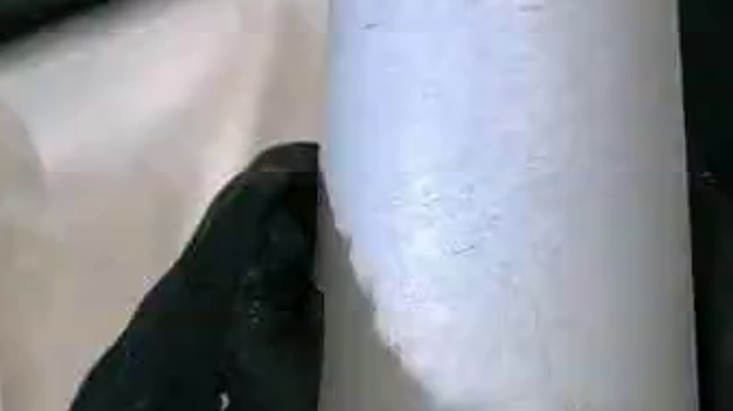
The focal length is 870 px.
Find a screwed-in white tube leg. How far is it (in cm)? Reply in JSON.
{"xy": [512, 390], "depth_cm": 7.5}
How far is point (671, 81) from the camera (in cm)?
8.9
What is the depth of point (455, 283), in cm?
7.8
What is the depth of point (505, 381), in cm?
7.5
